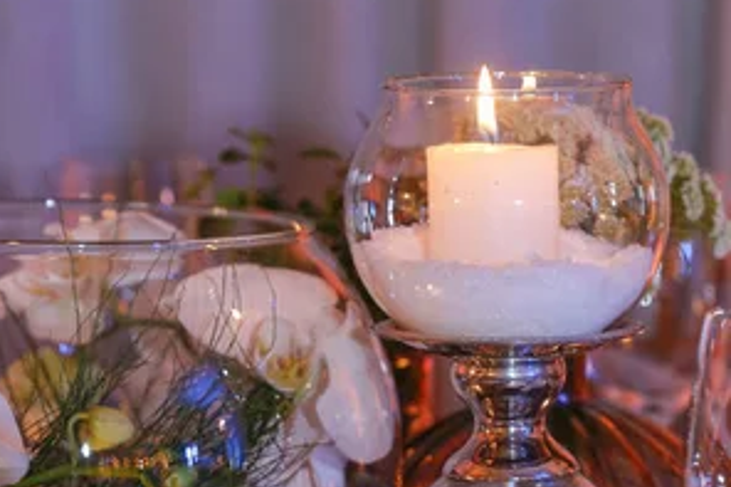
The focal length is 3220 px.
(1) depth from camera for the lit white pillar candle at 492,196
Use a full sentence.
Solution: The lit white pillar candle at 492,196 is at a depth of 43.5 in.
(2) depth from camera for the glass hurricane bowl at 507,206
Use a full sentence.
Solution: The glass hurricane bowl at 507,206 is at a depth of 43.5 in.
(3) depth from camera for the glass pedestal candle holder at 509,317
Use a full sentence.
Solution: The glass pedestal candle holder at 509,317 is at a depth of 43.3 in.
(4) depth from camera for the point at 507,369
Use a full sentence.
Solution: The point at 507,369 is at a depth of 44.5 in.
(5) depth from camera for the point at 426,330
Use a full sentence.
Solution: The point at 426,330 is at a depth of 44.0 in.
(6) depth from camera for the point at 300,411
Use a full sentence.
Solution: The point at 300,411 is at a depth of 45.1 in.
